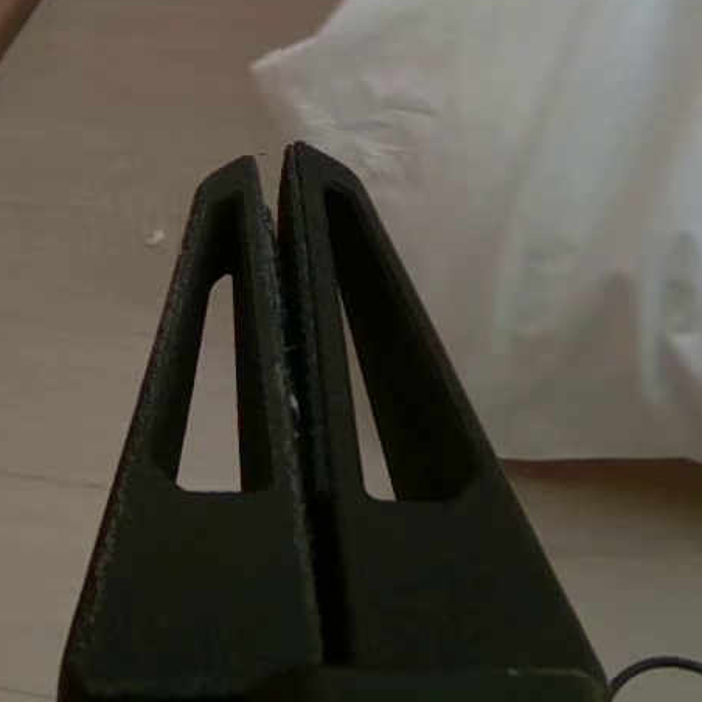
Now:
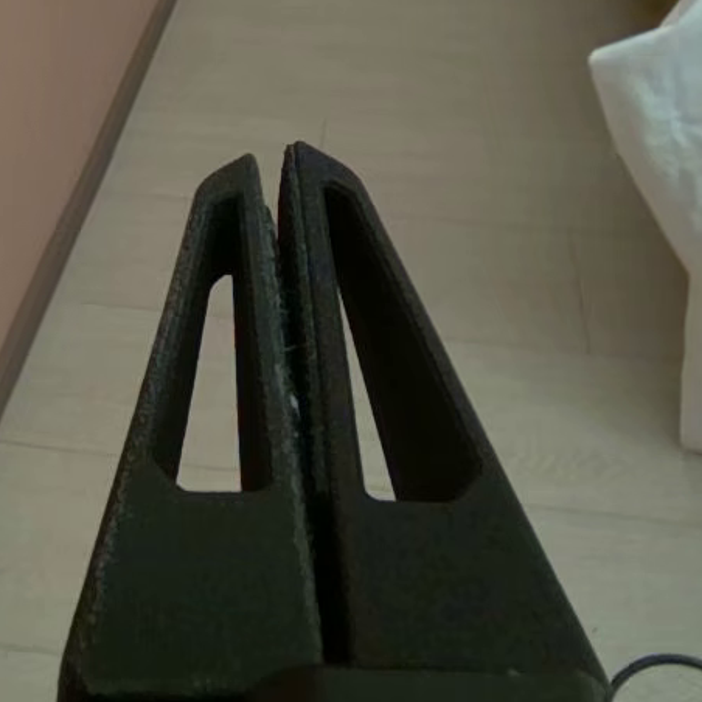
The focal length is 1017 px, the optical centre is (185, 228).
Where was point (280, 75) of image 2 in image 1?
[117, 82]
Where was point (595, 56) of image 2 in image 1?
[257, 65]
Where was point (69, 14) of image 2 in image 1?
out of view
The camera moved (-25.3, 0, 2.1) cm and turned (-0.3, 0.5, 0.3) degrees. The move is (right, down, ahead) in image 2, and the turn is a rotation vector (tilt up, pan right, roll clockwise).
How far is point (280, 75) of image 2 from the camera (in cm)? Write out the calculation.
Same point in image 1: (117, 82)
Lens distortion: small
Without the rotation = (117, 82) rotated by (0.3, -0.5, -0.3) degrees = (107, 77)
Disparity in x = 107 - 280 = -173 px
Pixels from centre = 107 - 185 = -78 px
Depth = (focal length * move right - pixels from centre * move ahead) / disparity = (1017 * (-25.3) - (-78) * 2.1) / (-173) = (-25730.1 - (-163.8)) / (-173) = -25566.3 / (-173) = 147.8 cm
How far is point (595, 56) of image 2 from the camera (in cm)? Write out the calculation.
Same point in image 1: (257, 65)
Lens distortion: small
Without the rotation = (257, 65) rotated by (0.3, -0.5, -0.3) degrees = (247, 59)
Disparity in x = 247 - 595 = -348 px
Pixels from centre = 247 - 185 = 62 px
Depth = (focal length * move right - pixels from centre * move ahead) / disparity = (1017 * (-25.3) - 62 * 2.1) / (-348) = (-25730.1 - 130.2) / (-348) = -25860.3 / (-348) = 74.3 cm
